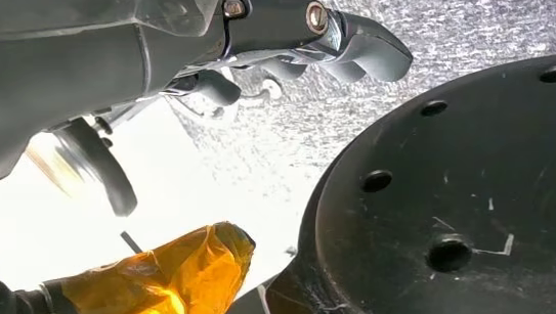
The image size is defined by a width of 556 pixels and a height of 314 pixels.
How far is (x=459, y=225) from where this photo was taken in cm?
9.7

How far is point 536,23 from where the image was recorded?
79.9cm

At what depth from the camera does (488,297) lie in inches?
3.20

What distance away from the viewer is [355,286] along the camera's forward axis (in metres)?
0.102

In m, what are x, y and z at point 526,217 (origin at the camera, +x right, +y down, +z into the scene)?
(0.052, 0.013, 0.091)

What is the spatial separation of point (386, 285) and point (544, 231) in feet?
0.111

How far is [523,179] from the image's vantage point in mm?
99

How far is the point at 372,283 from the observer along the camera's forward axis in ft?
0.325

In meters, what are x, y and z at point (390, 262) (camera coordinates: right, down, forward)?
(0.026, 0.024, 0.100)

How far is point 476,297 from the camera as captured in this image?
8.2cm

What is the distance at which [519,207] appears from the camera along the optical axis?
94mm

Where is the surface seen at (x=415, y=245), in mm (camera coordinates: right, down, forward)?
(31, 20, 99)

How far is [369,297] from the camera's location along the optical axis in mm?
97
